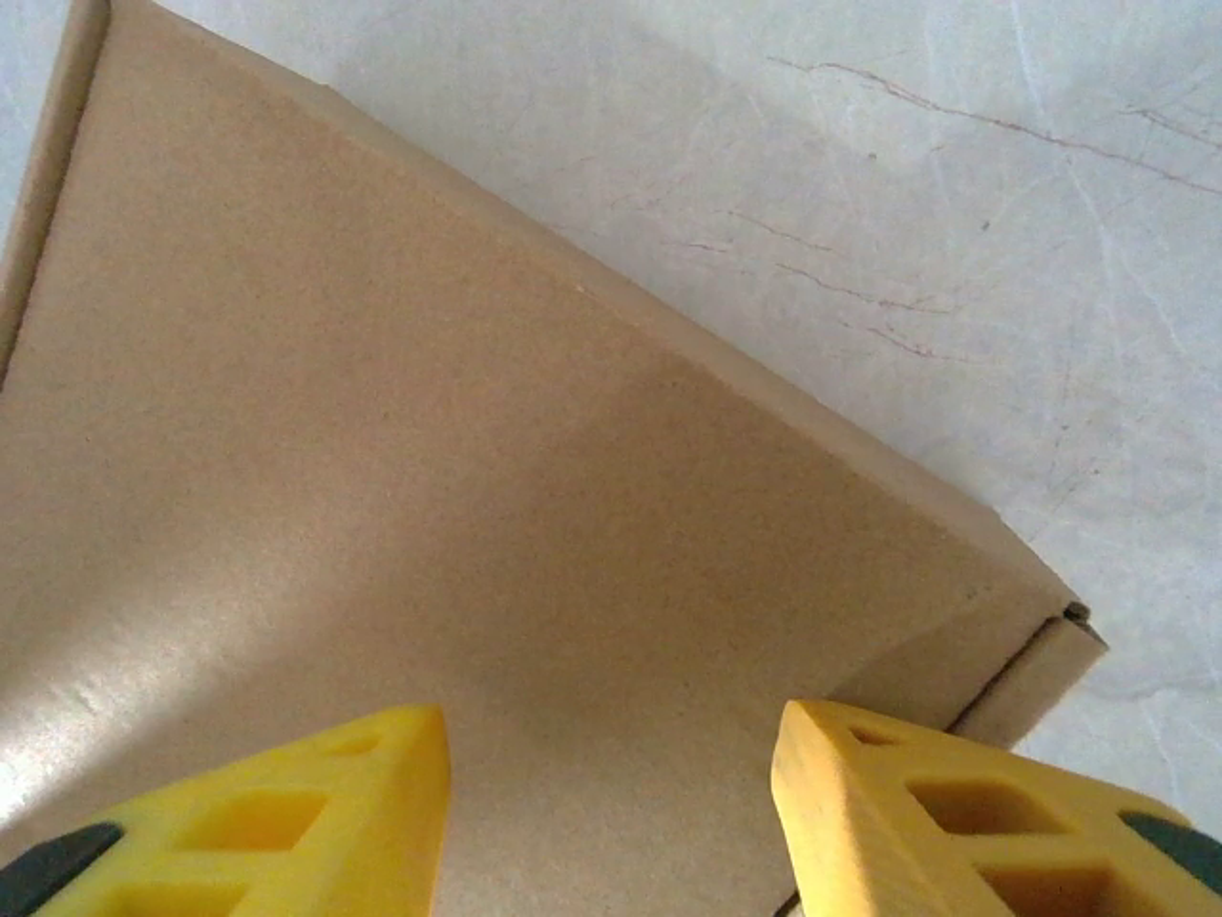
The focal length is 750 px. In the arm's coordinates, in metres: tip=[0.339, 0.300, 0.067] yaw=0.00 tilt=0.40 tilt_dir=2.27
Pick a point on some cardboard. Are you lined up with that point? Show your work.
Cardboard: at (354, 449)
Spot straight below the gripper: (639, 693)
Offset right in the image ≈ -0.043 m
Offset up in the image ≈ 0.034 m
Image right, in the arm's axes = (cos(yaw), sin(yaw)) = (cos(0.00), sin(0.00)) = (1.000, 0.000)
Image up, in the arm's axes = (-sin(yaw), cos(yaw)) = (0.000, 1.000)
Move = offset right · image right + offset up · image up = -0.043 · (1.000, 0.000) + 0.034 · (0.000, 1.000) = (-0.043, 0.034) m
Goal = tip + move = (0.339, 0.300) + (-0.043, 0.034) = (0.296, 0.334) m
Length of the move = √((-0.043)² + 0.034²) = 0.055 m
Lined up (within 0.02 m)? 0.055 ≥ 0.02, so no
